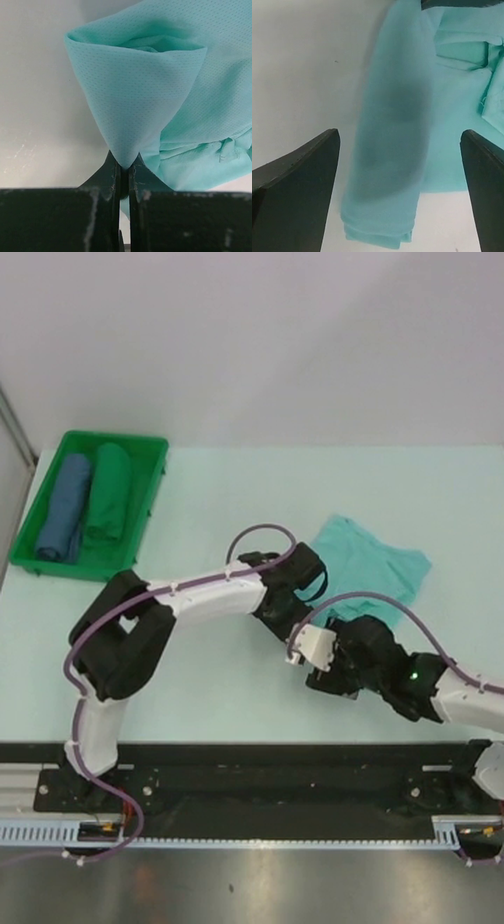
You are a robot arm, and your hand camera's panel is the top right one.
The left-right offset of the t-shirt seen at (390,144) with respect to the end effector is 0.5 centimetres to the left.
Counting only the direction the gripper points, the t-shirt seen at (390,144) is ahead of the jaw tips by 0.6 centimetres.
